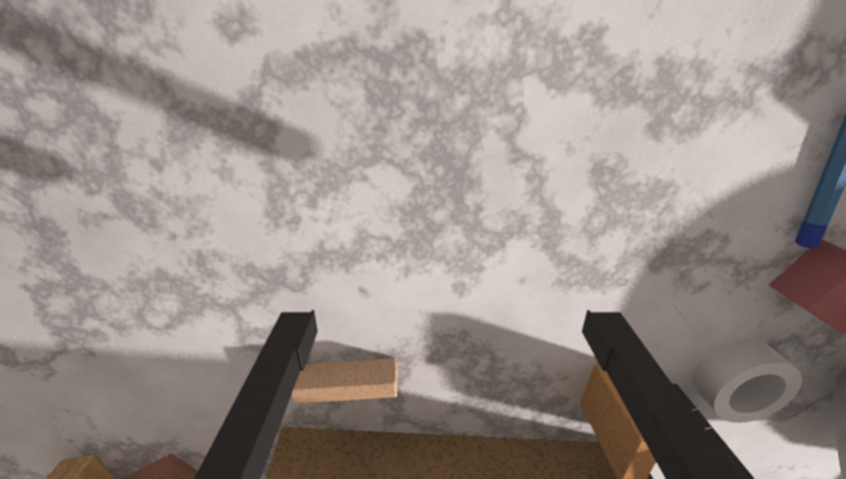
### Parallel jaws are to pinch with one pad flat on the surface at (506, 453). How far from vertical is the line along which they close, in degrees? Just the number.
90

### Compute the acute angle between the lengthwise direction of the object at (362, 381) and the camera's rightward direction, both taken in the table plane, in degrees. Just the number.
2

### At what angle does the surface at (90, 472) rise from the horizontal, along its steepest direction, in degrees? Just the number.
90

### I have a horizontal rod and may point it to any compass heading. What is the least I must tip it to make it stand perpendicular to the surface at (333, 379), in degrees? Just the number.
0

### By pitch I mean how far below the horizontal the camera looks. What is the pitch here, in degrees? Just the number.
63

